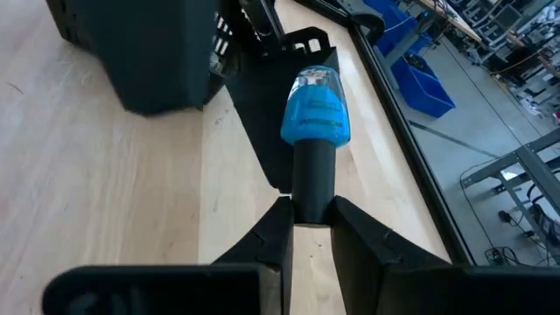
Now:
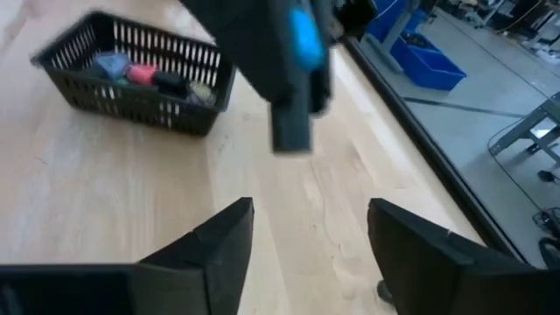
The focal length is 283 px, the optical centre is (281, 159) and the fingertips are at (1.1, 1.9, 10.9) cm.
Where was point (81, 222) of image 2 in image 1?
[52, 167]
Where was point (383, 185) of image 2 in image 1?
[371, 194]
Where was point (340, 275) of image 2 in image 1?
[316, 275]
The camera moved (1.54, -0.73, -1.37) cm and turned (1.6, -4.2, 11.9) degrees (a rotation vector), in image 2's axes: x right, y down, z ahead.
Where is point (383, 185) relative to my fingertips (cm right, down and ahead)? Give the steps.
Match in image 1: (371, 194)
Lens distortion: small
Without the rotation = (371, 194) rotated by (-1.6, 4.2, -11.9) degrees = (401, 181)
Parallax in x = 401 - 383 = 18 px
Pixels from centre = 401 - 281 = 120 px
Depth = (focal length · move right - pixels from centre · move ahead) / parallax = (283 · 1.54 - 120 · (-1.37)) / 18 = (435.82 - (-164.4)) / 18 = 600.22 / 18 = 33.3 cm
Right of the camera = (x - centre x) · depth / focal length = (383 - 281) · 33.3 / 283 = 12.0 cm
Down from the camera = (y - centre y) · depth / focal length = (185 - 159) · 33.3 / 283 = 3.1 cm
From the fingertips = (right, down, depth) - fingertips = (12.0, 3.1, 33.3) - (1.1, 1.9, 10.9) = (10.9, 1.2, 22.4) cm
Between the fingers? no
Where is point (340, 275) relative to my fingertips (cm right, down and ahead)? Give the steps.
Match in image 1: (316, 275)
Lens distortion: small
Without the rotation = (316, 275) rotated by (-1.6, 4.2, -11.9) degrees = (362, 274)
Parallax in x = 362 - 340 = 22 px
Pixels from centre = 362 - 281 = 81 px
Depth = (focal length · move right - pixels from centre · move ahead) / parallax = (283 · 1.54 - 81 · (-1.37)) / 22 = (435.82 - (-110.97)) / 22 = 546.79 / 22 = 24.9 cm
Right of the camera = (x - centre x) · depth / focal length = (340 - 281) · 24.9 / 283 = 5.2 cm
Down from the camera = (y - centre y) · depth / focal length = (275 - 159) · 24.9 / 283 = 10.2 cm
From the fingertips = (right, down, depth) - fingertips = (5.2, 10.2, 24.9) - (1.1, 1.9, 10.9) = (4.1, 8.3, 14.0) cm
Between the fingers? no
